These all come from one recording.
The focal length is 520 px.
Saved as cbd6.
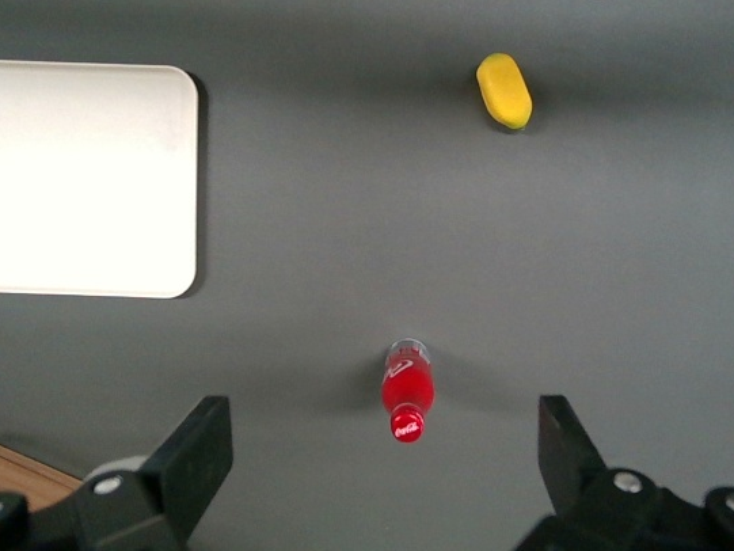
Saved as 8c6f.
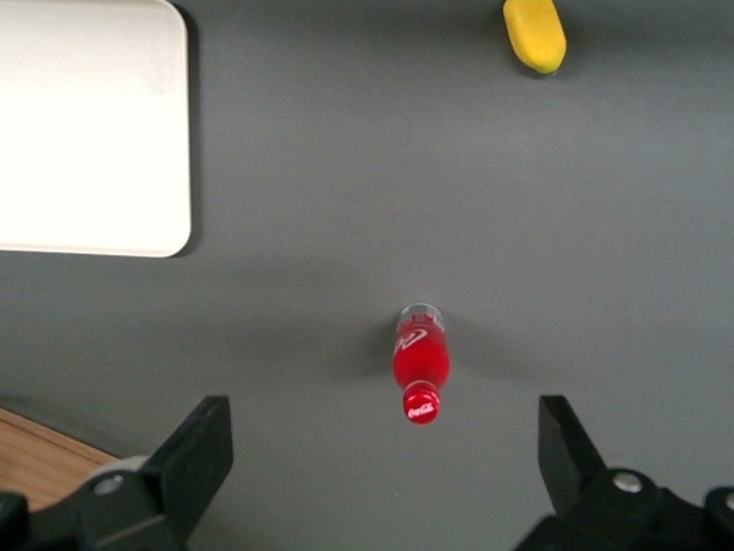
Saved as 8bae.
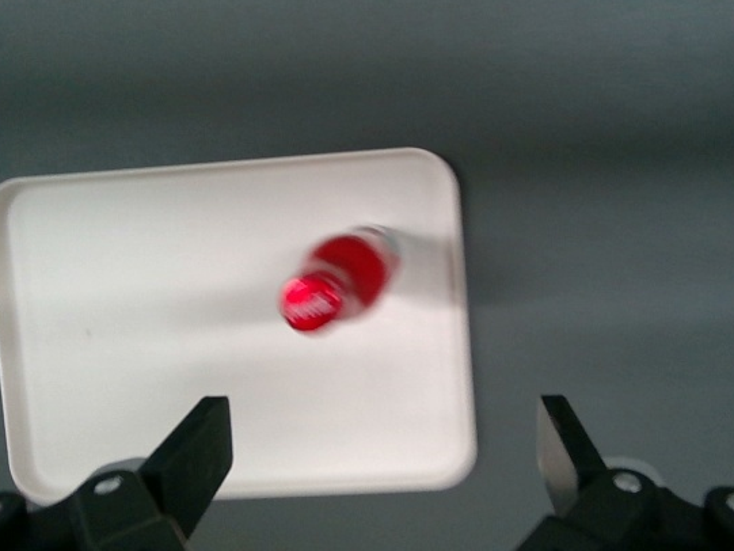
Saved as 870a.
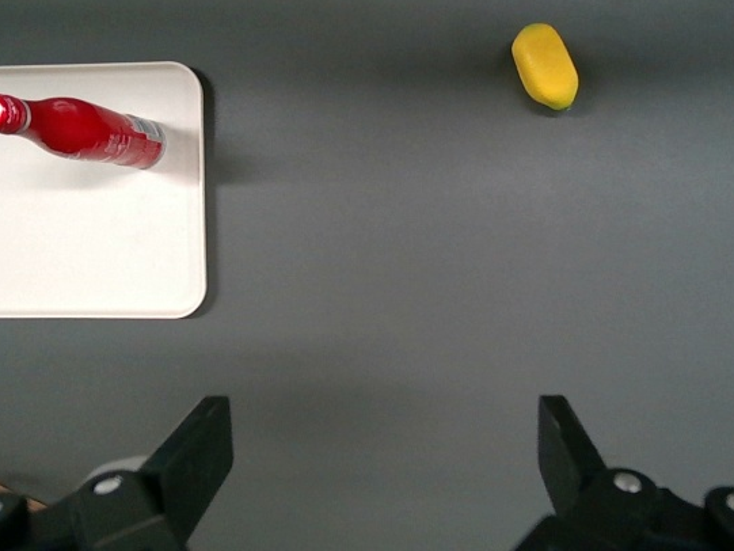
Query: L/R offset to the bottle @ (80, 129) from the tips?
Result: 0.263 m left
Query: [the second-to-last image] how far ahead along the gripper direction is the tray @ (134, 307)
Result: Approximately 0.260 m
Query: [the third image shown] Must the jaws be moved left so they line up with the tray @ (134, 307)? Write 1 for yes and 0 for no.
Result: 1
